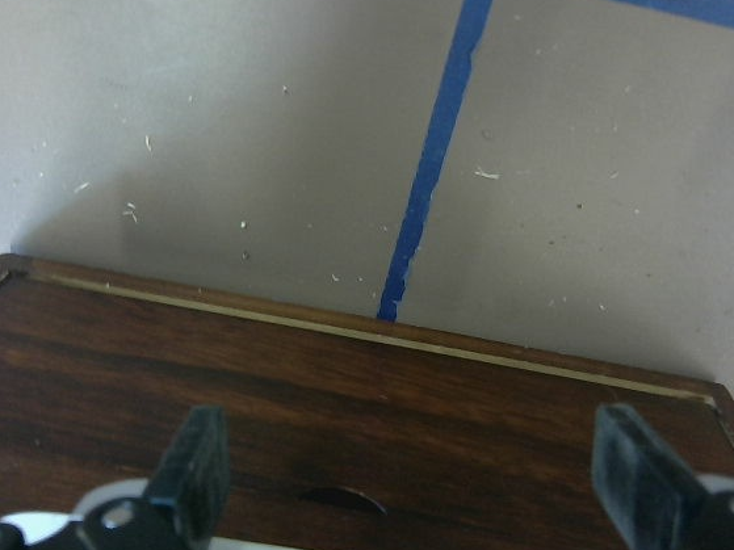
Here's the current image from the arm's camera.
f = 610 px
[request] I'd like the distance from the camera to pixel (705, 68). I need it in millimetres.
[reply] Approx. 220 millimetres
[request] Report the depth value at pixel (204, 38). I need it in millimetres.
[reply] Approx. 229 millimetres
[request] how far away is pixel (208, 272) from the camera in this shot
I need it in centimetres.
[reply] Approx. 28.6 centimetres
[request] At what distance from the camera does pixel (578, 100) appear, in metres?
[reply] Approx. 0.230 metres
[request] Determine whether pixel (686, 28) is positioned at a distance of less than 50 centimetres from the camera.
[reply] Yes
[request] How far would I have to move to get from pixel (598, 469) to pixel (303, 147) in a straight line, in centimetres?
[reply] Approx. 16.4 centimetres
